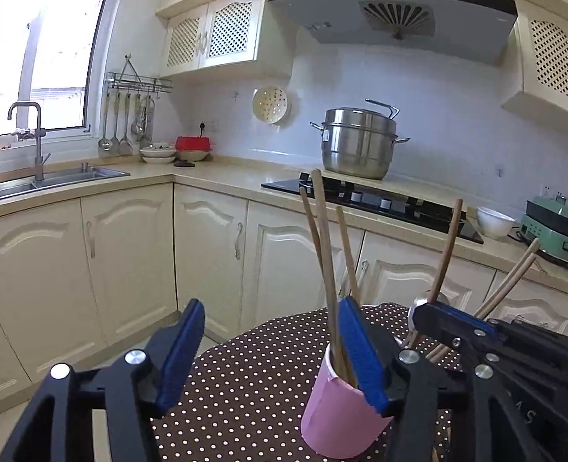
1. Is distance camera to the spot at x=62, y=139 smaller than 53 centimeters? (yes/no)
no
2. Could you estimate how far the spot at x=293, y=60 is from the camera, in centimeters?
Close to 126.2 centimeters.
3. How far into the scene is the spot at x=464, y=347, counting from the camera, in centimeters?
It's 10.7 centimeters away.
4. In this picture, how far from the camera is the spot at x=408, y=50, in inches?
Its depth is about 38.3 inches.
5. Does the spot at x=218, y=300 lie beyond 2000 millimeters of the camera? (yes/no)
no
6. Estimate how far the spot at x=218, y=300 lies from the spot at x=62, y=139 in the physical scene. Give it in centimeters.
About 115.1 centimeters apart.
